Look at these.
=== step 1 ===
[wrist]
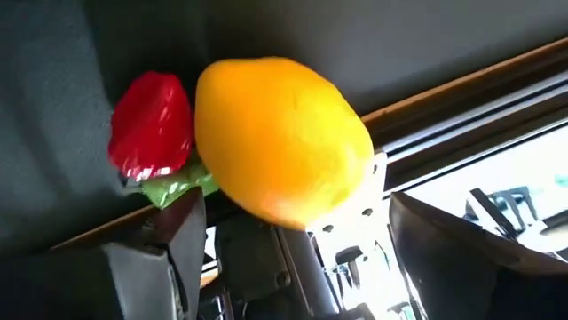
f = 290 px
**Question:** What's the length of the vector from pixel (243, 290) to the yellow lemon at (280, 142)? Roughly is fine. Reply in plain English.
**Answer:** It's about 8 centimeters.

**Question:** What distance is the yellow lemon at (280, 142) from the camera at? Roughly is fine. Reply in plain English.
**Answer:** Close to 9 centimeters.

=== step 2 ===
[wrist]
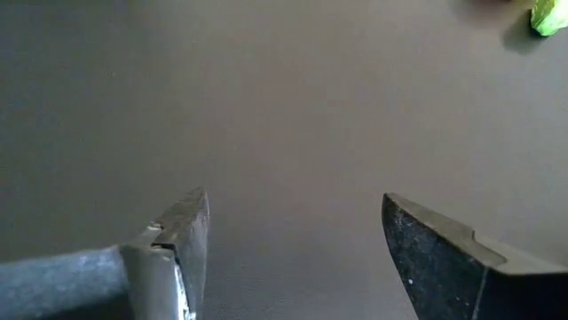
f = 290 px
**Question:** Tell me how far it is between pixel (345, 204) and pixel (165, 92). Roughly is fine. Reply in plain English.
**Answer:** Approximately 13 centimeters.

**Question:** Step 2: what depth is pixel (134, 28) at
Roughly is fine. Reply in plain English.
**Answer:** Somewhere near 19 centimeters.

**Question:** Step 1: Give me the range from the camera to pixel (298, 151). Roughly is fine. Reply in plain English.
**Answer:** 9 centimeters from the camera.

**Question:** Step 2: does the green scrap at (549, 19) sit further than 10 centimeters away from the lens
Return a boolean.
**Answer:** True

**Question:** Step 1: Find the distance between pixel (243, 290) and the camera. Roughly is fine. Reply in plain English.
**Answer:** Maybe 13 centimeters.

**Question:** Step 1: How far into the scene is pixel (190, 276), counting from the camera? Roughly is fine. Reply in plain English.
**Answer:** Looks like 8 centimeters.

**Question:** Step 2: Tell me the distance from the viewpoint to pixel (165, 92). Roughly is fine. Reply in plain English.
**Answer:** About 18 centimeters.

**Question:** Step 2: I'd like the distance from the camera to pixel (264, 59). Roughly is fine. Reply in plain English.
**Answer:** Somewhere near 19 centimeters.

